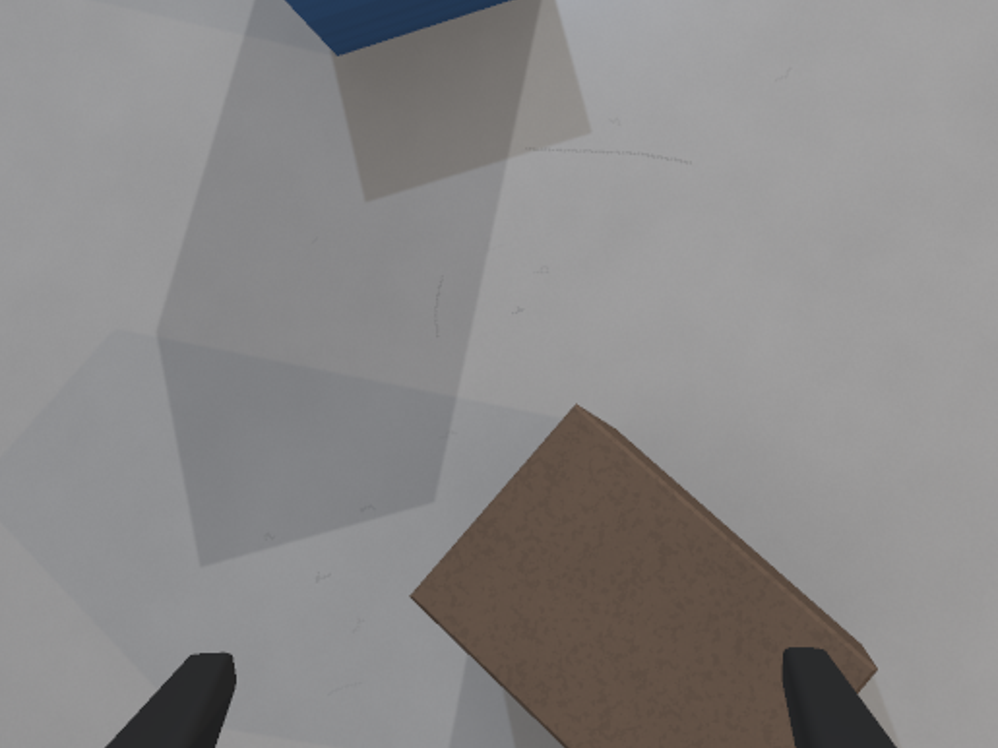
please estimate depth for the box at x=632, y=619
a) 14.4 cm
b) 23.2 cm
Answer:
b
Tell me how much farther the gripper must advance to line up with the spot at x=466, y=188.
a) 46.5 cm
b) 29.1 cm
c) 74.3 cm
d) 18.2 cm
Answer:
d
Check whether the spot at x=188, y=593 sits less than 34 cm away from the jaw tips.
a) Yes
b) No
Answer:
a
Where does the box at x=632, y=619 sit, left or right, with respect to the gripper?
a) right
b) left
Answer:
a
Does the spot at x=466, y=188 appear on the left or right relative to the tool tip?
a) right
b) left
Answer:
b
